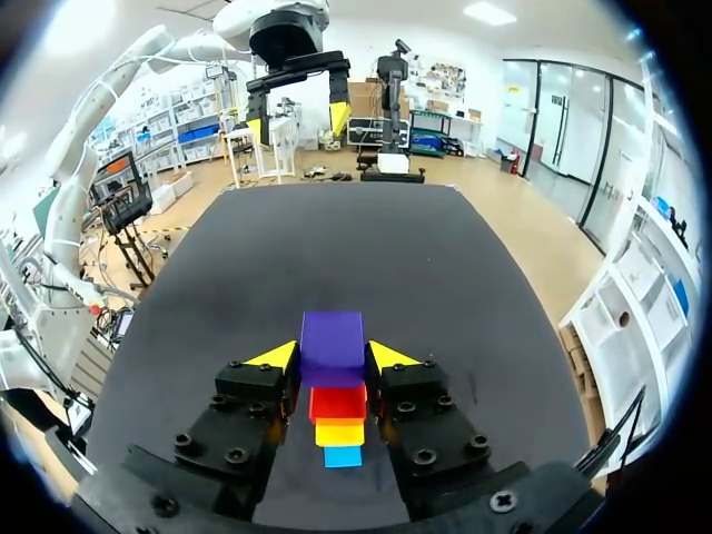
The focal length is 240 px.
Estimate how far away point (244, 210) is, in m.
0.51
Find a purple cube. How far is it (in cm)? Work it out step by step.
Location: (330, 330)
Opposite edges: (300, 349), (363, 349)
Span in pixels = 363 - 300 = 63 px
Actual span ≈ 2.7 cm
Depth = focal length · actual span / span in pixels = 240 · 2.7 / 63 = 10.3 cm
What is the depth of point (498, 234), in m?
1.81
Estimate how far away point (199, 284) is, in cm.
33.4
